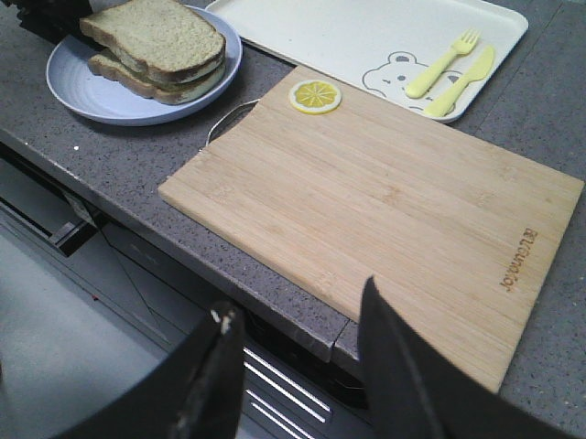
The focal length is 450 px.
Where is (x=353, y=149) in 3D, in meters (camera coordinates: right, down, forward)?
(0.064, -0.060, 0.456)

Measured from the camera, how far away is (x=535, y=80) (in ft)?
1.80

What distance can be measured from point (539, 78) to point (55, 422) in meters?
1.22

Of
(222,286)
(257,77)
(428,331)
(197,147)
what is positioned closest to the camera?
(428,331)

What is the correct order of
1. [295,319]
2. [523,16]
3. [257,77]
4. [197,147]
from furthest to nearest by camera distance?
[523,16] → [257,77] → [197,147] → [295,319]

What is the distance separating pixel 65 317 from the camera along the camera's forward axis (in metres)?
1.23

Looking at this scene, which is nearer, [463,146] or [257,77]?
[463,146]

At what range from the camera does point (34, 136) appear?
1.628 ft

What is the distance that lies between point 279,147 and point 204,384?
1.281 ft

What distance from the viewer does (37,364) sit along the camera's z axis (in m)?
1.17

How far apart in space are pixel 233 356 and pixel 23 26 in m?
0.64

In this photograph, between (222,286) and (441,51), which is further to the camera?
(441,51)

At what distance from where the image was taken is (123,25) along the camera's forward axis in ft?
1.68

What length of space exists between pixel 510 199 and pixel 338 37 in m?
0.32

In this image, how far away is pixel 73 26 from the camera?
0.53 metres

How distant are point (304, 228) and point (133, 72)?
28.6cm

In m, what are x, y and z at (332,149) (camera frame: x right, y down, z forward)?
(0.043, -0.060, 0.456)

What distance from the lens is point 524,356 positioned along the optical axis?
1.134ft

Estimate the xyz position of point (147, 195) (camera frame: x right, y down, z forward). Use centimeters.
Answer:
(-14.0, -1.3, 44.4)

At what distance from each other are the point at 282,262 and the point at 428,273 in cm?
12.0

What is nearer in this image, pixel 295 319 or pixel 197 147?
pixel 295 319

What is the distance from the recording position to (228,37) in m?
0.56

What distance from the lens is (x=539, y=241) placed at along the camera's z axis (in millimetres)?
388
